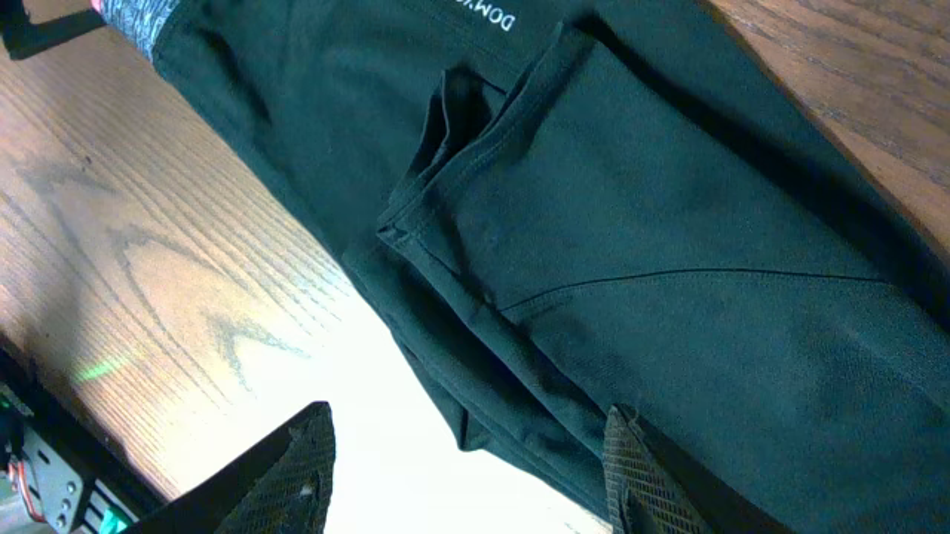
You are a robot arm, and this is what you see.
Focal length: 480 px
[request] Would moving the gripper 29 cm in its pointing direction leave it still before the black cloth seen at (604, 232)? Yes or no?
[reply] no
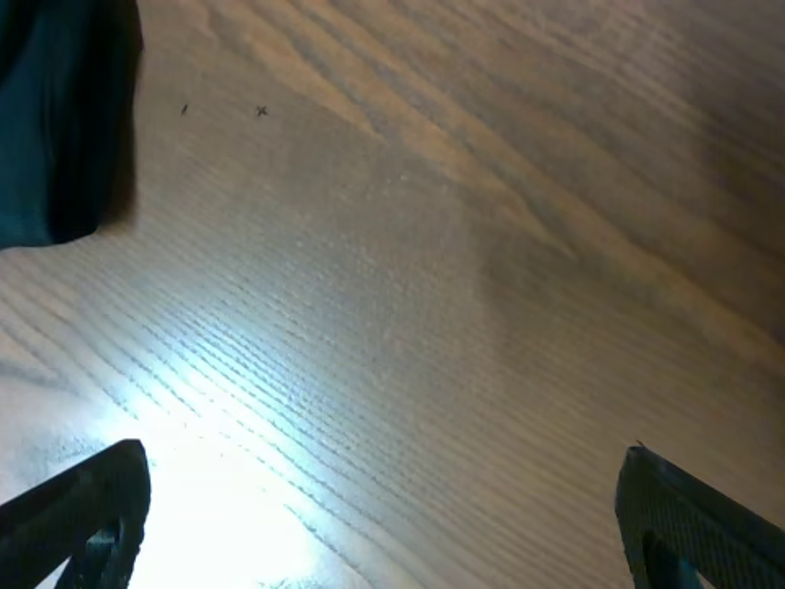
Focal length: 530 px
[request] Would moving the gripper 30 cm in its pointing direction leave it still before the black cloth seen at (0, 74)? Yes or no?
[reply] no
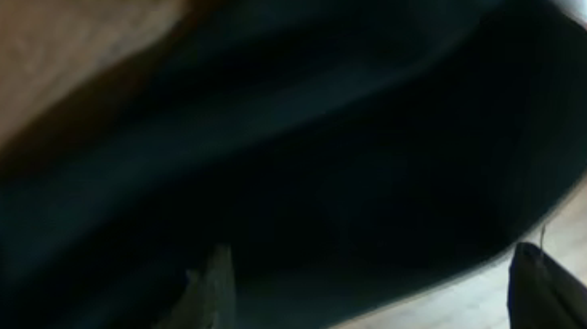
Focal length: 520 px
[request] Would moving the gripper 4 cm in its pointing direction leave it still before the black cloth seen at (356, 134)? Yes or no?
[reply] yes
